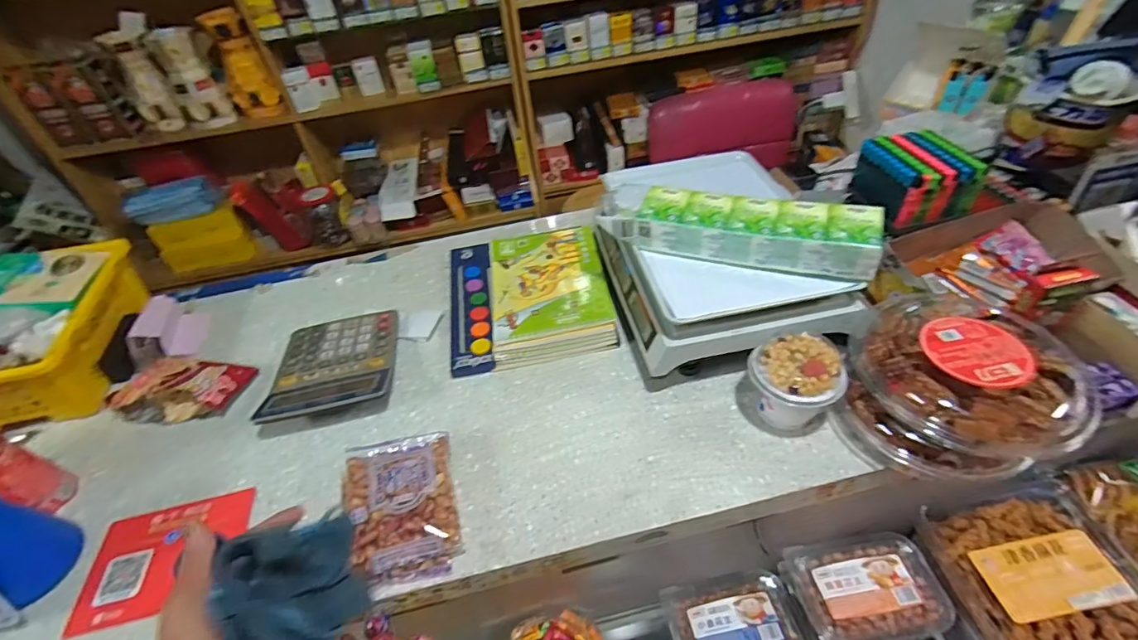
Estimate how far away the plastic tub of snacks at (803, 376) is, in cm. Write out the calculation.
Endpoints: (746, 374), (847, 374)
Actual span: about 11.0 cm
Apparent span = 847 - 746 = 101 px
Focal length: about 510 px
Distance = focal length * actual span / apparent span = 510 * 11.0 / 101 = 55.5 cm
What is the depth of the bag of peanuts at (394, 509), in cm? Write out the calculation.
Endpoints: (391, 441), (410, 581)
Actual span: about 14.8 cm
Apparent span = sqrt((410 - 391)^2 + (581 - 441)^2) = 141 px
Distance = focal length * actual span / apparent span = 510 * 14.8 / 141 = 53.5 cm
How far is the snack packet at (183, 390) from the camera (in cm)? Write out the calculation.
Endpoints: (111, 392), (243, 392)
Actual span: about 17.6 cm
Apparent span = 243 - 111 = 132 px
Distance = focal length * actual span / apparent span = 510 * 17.6 / 132 = 68.0 cm
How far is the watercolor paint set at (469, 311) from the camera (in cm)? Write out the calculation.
Endpoints: (467, 246), (473, 375)
Actual span: about 19.3 cm
Apparent span = sqrt((473 - 467)^2 + (375 - 246)^2) = 129 px
Distance = focal length * actual span / apparent span = 510 * 19.3 / 129 = 76.3 cm
